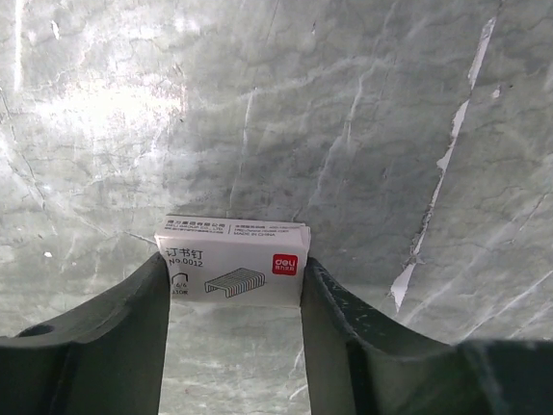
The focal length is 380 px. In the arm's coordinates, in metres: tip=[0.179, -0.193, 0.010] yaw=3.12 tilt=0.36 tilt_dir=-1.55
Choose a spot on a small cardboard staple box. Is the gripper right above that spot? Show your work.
Small cardboard staple box: at (245, 262)
Going straight down, the gripper lands at: (241, 263)
Gap right in the image ~ 0.002 m
Gap up in the image ~ 0.010 m
Image right, in the arm's axes = (cos(yaw), sin(yaw)) = (cos(3.12), sin(3.12)) = (-1.000, 0.022)
Image up, in the arm's axes = (-sin(yaw), cos(yaw)) = (-0.022, -1.000)
Move = gap right * image right + gap up * image up = 0.002 * (-1.000, 0.022) + 0.010 * (-0.022, -1.000) = (-0.002, -0.010) m
Target = tip + move = (0.179, -0.193) + (-0.002, -0.010) = (0.177, -0.203) m
Distance to move = sqrt((-0.002)**2 + (-0.010)**2) = 0.010 m
Lined up (within 0.02 m)? 0.010 < 0.02, so yes
